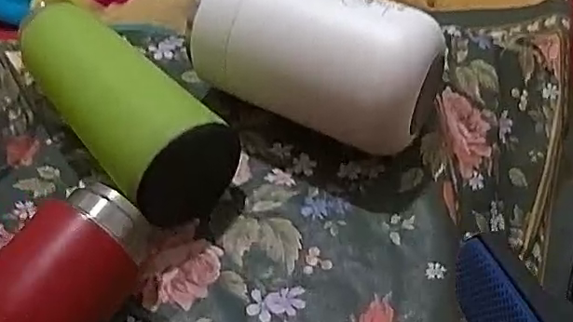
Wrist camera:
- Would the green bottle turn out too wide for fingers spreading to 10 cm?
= Nope.
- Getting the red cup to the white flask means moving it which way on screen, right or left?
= right
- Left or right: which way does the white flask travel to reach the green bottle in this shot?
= left
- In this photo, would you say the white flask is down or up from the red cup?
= up
